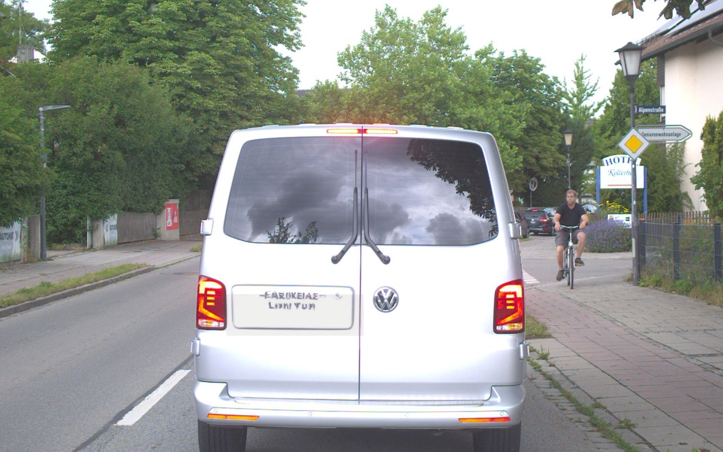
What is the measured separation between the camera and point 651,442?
27.8 feet

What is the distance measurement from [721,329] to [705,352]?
228 centimetres

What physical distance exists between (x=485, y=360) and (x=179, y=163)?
1709 inches

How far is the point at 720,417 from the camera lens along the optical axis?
9.37 m

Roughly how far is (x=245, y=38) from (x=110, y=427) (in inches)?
1727

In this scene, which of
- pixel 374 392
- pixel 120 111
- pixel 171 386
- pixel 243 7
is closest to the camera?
pixel 374 392

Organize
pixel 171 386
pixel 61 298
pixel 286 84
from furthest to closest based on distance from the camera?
pixel 286 84 > pixel 61 298 > pixel 171 386

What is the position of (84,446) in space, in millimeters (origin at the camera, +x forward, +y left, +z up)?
(8445, 1776, -1401)

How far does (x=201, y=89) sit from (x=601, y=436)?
143ft

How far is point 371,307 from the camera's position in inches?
268

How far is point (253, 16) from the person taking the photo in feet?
173

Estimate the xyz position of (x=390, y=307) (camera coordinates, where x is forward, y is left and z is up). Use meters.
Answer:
(6.82, -0.15, -0.42)

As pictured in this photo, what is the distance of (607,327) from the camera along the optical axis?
625 inches

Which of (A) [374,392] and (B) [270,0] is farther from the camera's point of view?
(B) [270,0]

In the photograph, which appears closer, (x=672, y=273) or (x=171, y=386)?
(x=171, y=386)

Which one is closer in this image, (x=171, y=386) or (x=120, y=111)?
(x=171, y=386)

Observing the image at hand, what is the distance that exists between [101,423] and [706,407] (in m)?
4.45

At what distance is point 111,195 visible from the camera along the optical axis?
1561 inches

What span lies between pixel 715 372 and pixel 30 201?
63.2 feet

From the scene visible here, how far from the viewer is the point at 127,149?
131 feet

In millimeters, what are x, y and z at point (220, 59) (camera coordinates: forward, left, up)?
(50658, 5418, 6372)

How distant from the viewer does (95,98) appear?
39136mm

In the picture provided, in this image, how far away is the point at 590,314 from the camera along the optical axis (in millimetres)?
17376
